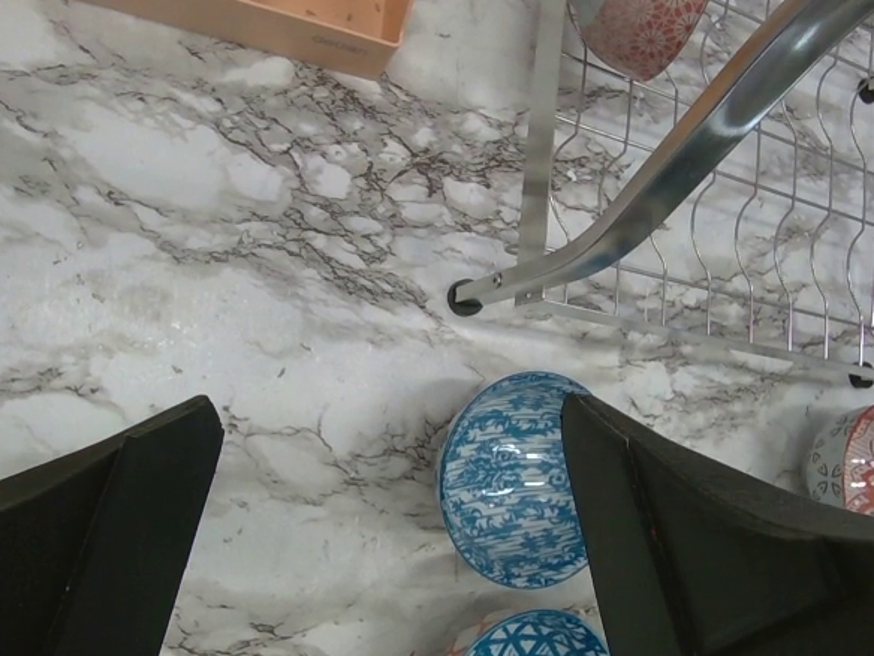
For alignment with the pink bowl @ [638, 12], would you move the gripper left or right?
right
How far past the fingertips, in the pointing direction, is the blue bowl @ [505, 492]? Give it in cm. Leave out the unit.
7.8
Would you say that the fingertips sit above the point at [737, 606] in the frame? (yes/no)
yes
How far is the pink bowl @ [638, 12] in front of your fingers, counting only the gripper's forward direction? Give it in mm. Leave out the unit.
247
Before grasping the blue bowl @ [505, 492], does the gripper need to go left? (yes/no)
no
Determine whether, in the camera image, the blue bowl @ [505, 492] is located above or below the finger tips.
below
